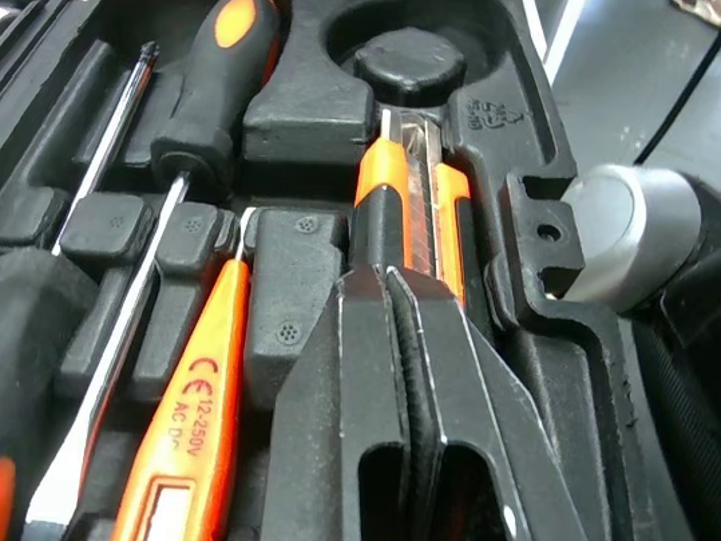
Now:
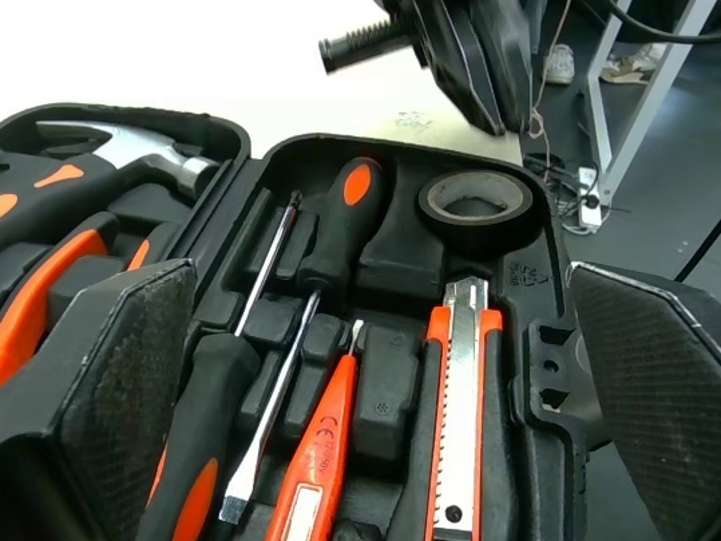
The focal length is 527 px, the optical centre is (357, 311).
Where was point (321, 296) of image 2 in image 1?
[191, 181]
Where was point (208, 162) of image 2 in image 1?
[6, 12]
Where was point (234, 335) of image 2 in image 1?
[50, 253]
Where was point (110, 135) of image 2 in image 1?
out of view
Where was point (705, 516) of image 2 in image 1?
on the gripper
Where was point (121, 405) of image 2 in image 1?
on the gripper
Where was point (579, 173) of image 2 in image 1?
hidden
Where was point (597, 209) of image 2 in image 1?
hidden
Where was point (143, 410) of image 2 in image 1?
on the gripper
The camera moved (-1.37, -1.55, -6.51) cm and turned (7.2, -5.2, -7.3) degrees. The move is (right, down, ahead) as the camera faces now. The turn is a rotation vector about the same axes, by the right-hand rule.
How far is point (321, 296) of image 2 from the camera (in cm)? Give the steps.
Match in image 1: (191, 181)
Lens distortion: small
Without the rotation = (191, 181) rotated by (-7.2, 5.2, 7.3) degrees = (258, 235)
Shift in x = 258 - 321 = -63 px
Pixels from centre = 258 - 357 = -99 px
Depth = (focal length · move right - pixels from centre · move ahead) / shift = (527 · (-1.37) - (-99) · (-6.51)) / (-63) = (-721.99 - 644.49) / (-63) = -1366.48 / (-63) = 21.7 cm
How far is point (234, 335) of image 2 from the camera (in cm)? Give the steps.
Match in image 1: (50, 253)
Lens distortion: small
Without the rotation = (50, 253) rotated by (-7.2, 5.2, 7.3) degrees = (119, 287)
Shift in x = 119 - 234 = -115 px
Pixels from centre = 119 - 357 = -238 px
Depth = (focal length · move right - pixels from centre · move ahead) / shift = (527 · (-1.37) - (-238) · (-6.51)) / (-115) = (-721.99 - 1549.38) / (-115) = -2271.37 / (-115) = 19.8 cm
